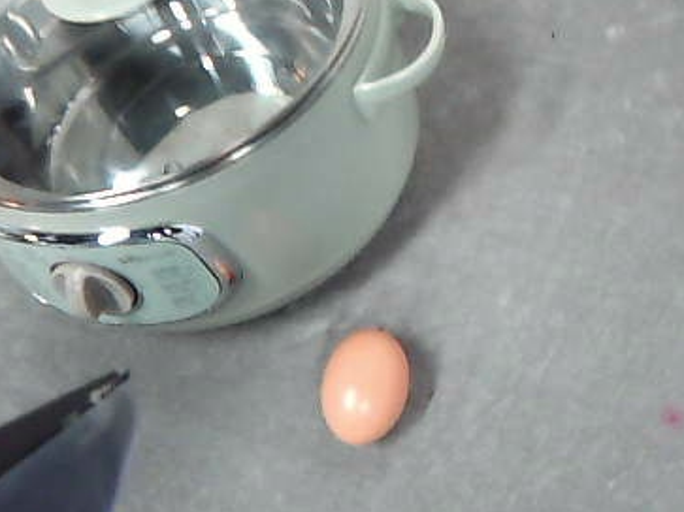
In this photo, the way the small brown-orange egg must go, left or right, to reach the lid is left.
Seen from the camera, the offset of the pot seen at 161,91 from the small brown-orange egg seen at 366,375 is 13.7 cm to the left, 15.5 cm up and 11.5 cm forward.
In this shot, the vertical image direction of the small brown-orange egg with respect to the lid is down.
